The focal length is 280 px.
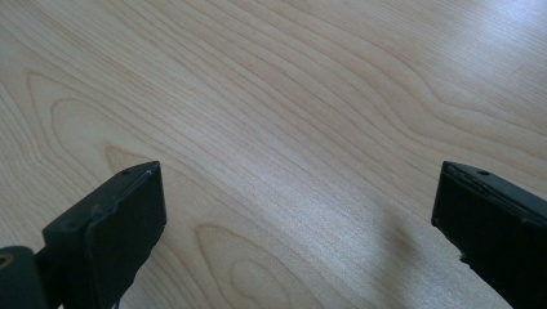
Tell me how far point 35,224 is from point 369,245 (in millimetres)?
132

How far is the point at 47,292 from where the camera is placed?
5.3 cm

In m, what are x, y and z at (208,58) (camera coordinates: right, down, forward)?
(-0.035, -0.052, 0.151)

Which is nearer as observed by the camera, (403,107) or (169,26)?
(403,107)

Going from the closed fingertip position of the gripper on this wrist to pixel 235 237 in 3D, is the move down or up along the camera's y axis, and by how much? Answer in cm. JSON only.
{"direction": "down", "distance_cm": 2.6}

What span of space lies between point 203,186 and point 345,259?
0.208 ft

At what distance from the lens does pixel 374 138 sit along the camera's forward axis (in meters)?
0.128

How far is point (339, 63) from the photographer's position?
0.149 meters

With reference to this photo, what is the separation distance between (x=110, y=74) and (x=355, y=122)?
0.421 ft

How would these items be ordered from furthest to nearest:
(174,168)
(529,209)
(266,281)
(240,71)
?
1. (240,71)
2. (174,168)
3. (266,281)
4. (529,209)

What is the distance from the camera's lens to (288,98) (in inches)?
5.46

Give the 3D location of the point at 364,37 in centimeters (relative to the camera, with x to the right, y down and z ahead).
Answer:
(5.2, -6.6, 15.9)

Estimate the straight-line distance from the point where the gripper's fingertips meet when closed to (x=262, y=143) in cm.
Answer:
2.3

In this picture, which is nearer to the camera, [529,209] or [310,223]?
[529,209]

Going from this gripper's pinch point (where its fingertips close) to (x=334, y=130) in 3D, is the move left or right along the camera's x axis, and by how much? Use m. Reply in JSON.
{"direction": "right", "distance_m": 0.020}

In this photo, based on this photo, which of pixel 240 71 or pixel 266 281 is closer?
pixel 266 281

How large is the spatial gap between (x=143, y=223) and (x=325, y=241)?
66 millimetres

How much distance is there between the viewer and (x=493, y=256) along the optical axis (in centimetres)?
6.7

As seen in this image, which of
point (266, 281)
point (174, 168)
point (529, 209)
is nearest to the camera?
point (529, 209)

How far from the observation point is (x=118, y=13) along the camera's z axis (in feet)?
0.554

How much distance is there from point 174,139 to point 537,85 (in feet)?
0.599

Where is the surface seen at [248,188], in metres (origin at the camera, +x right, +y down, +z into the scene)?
(-0.010, 0.014, 0.117)

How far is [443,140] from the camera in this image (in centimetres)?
12.8

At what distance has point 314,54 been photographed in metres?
0.152

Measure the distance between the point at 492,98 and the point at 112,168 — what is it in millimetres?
183

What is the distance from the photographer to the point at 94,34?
0.161 m

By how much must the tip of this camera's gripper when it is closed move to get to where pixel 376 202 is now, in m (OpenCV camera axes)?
(0.033, 0.013, 0.002)
